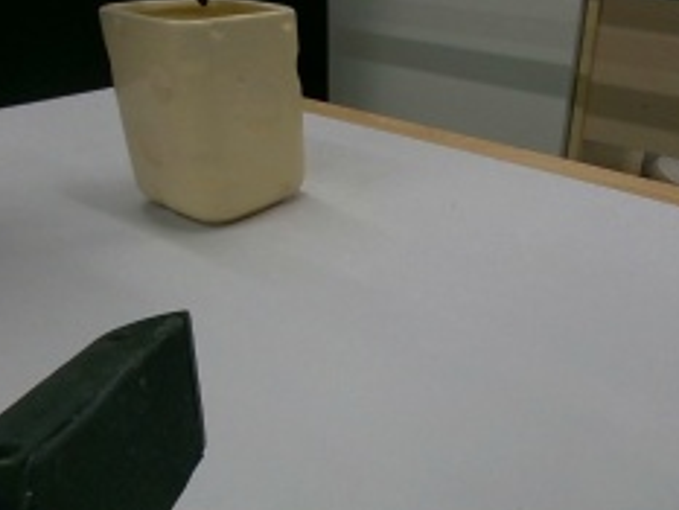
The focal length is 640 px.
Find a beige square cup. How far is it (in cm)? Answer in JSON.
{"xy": [202, 56], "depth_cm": 30.7}
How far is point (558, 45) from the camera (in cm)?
143.6
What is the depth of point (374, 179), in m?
0.43
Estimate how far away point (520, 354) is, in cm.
26.2
